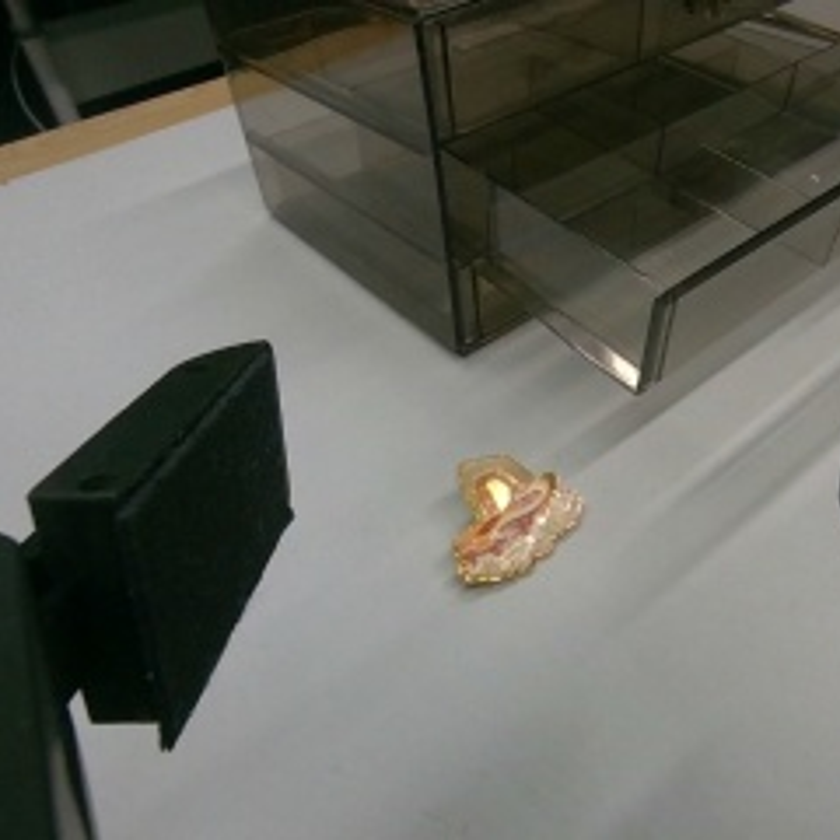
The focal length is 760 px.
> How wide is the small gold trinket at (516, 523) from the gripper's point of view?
0.026m
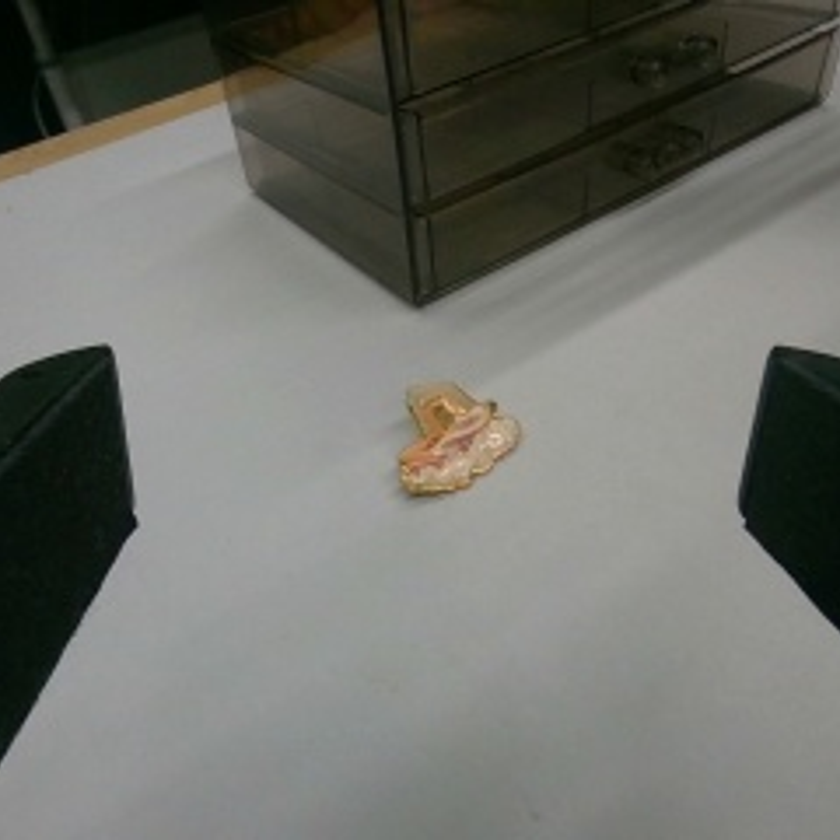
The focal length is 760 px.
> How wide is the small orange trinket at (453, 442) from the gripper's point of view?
0.028m
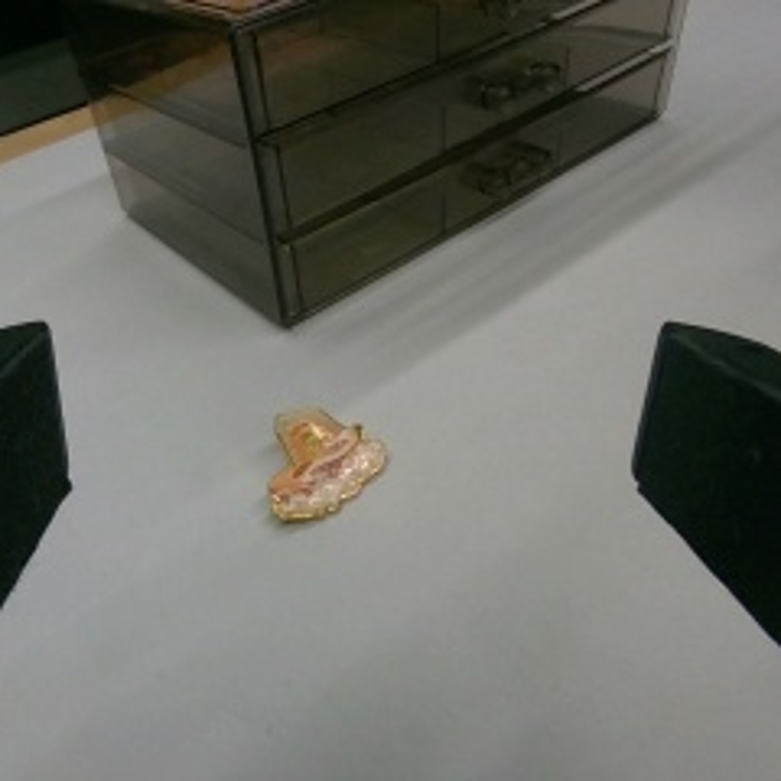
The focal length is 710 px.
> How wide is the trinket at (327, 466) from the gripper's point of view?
0.026m
